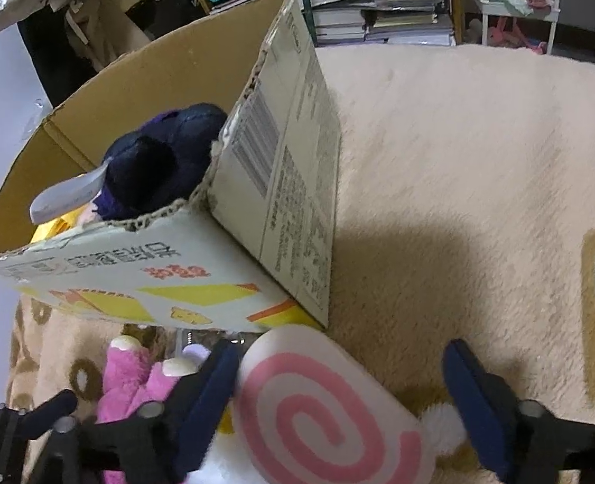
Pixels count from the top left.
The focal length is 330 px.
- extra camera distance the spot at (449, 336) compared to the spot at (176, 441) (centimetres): 7.3
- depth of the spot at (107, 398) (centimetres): 13.8
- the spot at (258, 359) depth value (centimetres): 10.9
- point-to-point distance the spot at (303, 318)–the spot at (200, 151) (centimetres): 8.4
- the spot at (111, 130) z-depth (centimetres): 22.8
